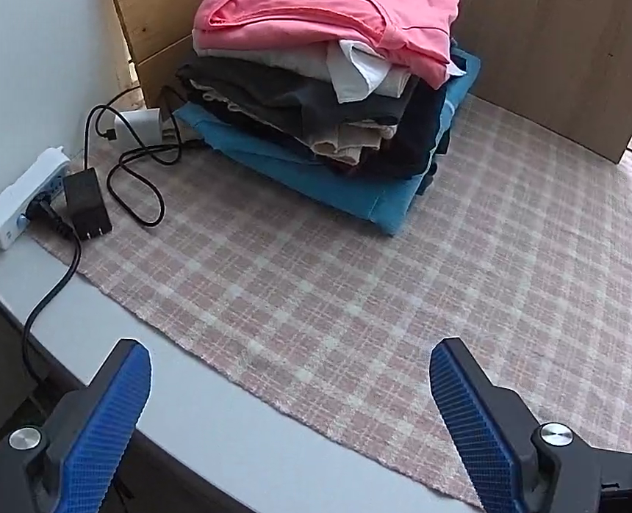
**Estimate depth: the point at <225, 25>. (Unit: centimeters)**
37.7 cm

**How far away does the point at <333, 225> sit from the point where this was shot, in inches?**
17.9 in

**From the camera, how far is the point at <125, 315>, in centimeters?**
37.1 cm

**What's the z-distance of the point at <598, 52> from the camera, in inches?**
18.3 in

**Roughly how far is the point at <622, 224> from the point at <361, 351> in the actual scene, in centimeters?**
41.4 cm

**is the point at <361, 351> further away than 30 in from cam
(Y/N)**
N

